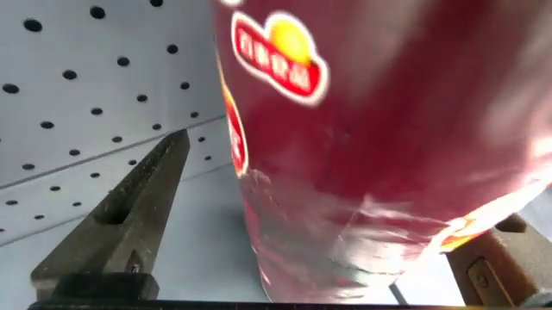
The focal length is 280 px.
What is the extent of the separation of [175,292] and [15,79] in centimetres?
13.5

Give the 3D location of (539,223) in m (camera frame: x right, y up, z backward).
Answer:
(0.185, -0.045, -0.199)

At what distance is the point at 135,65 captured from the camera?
14.3 centimetres

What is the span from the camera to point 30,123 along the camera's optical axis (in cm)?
14.4

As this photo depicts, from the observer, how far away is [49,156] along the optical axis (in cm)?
16.4

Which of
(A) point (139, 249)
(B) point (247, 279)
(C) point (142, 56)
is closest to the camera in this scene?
(A) point (139, 249)

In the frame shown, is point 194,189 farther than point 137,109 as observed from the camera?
Yes

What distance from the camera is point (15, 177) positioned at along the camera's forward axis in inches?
6.49

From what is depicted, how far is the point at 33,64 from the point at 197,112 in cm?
8.5

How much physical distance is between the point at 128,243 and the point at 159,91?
0.109 meters

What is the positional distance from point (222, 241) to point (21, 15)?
0.488 ft

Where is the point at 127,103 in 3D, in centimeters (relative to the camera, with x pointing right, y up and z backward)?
(-8.2, 3.1, -15.9)

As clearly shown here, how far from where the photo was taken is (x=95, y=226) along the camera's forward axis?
0.076 meters

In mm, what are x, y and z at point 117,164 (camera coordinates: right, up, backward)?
(-105, -3, -191)

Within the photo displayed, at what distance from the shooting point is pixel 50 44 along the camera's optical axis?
120mm

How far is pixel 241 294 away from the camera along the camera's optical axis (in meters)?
0.176

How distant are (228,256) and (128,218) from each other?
0.117m

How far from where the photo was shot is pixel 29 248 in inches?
7.69

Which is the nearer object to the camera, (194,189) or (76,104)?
(76,104)

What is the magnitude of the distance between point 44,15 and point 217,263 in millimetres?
151

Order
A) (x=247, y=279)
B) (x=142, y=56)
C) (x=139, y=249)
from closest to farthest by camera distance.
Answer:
1. (x=139, y=249)
2. (x=142, y=56)
3. (x=247, y=279)

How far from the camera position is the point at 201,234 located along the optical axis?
190 millimetres

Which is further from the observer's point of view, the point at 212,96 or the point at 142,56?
the point at 212,96
